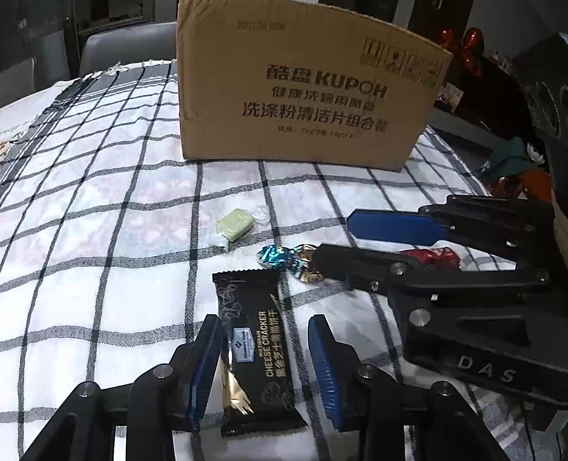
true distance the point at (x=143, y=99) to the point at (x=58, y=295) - 12.7in
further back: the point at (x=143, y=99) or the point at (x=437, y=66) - The point at (x=143, y=99)
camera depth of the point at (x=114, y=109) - 12.0in
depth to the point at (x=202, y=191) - 8.1in
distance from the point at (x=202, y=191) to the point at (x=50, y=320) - 6.0in
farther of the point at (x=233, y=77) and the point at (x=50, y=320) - The point at (x=233, y=77)
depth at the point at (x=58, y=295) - 5.0in
